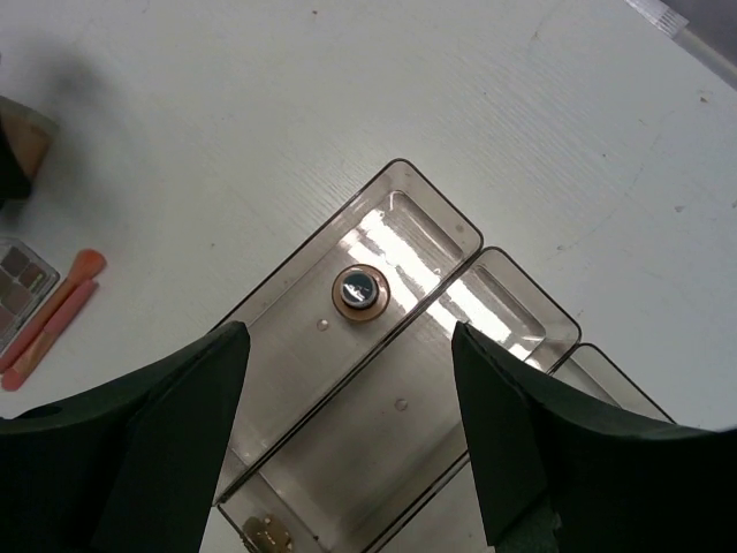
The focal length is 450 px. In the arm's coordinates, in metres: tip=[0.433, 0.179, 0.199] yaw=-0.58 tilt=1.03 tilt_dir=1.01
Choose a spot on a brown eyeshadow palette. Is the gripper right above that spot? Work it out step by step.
Brown eyeshadow palette: pixel (29, 277)
Going straight down, the gripper lands at: (370, 341)
Offset right in the picture ≈ -0.262 m
Offset up in the picture ≈ 0.047 m
Picture right, in the arm's axes = (cos(yaw), sin(yaw)) = (cos(-0.58), sin(-0.58)) = (0.836, -0.548)
Picture up, in the arm's axes = (-sin(yaw), cos(yaw)) = (0.548, 0.836)
Move = offset right × picture right + offset up × picture up = -0.262 × (0.836, -0.548) + 0.047 × (0.548, 0.836) = (-0.193, 0.183) m
Target = tip + move = (0.433, 0.179) + (-0.193, 0.183) = (0.240, 0.362) m
Distance to move = √((-0.193)² + 0.183²) = 0.266 m
Lined up (within 0.02 m)? 0.266 ≥ 0.02, so no
